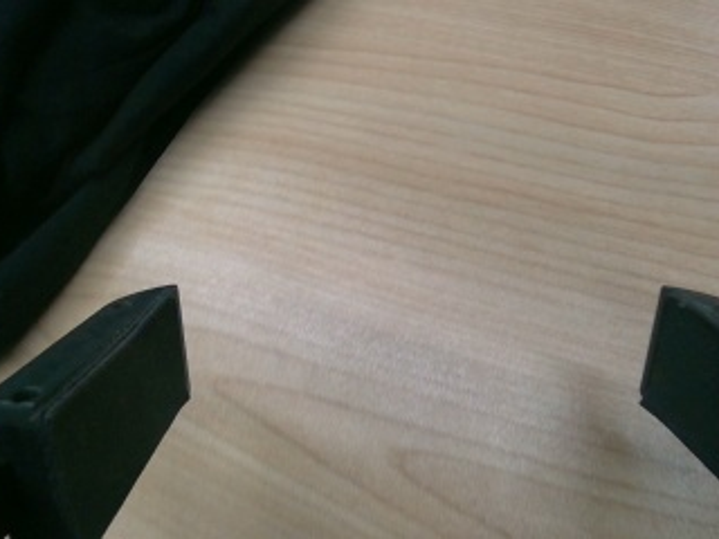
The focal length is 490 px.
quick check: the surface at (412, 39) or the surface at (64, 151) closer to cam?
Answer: The surface at (64, 151)
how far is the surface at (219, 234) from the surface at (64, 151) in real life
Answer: About 5.4 cm
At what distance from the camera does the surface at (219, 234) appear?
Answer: About 14.9 cm
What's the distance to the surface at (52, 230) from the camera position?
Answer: About 14.4 cm
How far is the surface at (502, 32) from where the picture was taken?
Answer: About 17.0 cm
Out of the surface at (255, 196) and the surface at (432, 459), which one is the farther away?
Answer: The surface at (255, 196)
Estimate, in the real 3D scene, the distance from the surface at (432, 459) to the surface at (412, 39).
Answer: About 14.1 cm
